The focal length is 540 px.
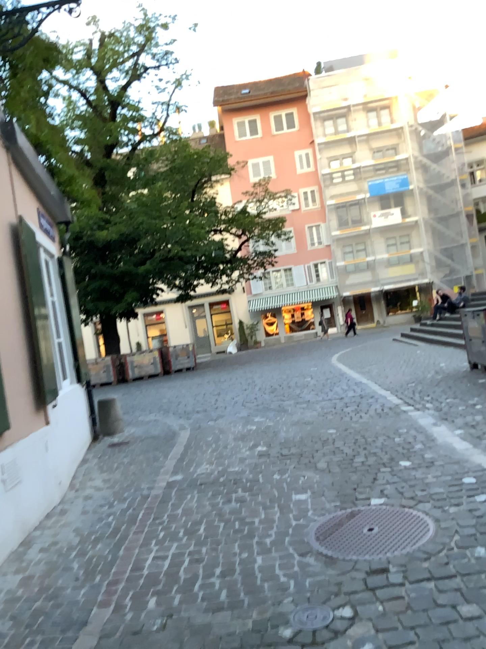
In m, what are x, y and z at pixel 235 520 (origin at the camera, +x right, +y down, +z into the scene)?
(-0.04, 1.30, 3.46)

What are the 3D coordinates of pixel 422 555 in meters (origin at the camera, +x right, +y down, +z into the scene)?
(0.90, 1.19, 2.69)

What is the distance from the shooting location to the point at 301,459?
4.57 metres

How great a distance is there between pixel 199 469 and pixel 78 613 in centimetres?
210

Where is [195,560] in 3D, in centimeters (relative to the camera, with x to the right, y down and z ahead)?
(-26, 135, 299)

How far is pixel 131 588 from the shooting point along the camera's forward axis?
2795 mm

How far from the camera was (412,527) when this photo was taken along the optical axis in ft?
9.86

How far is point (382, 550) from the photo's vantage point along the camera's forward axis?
2.80 m

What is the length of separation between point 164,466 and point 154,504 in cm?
92

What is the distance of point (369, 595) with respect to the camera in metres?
2.40

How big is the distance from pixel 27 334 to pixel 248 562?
8.29ft

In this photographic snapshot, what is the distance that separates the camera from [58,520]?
3.86 meters

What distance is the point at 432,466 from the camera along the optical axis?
397cm

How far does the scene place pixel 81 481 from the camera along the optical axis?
15.4ft

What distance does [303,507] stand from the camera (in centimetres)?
352
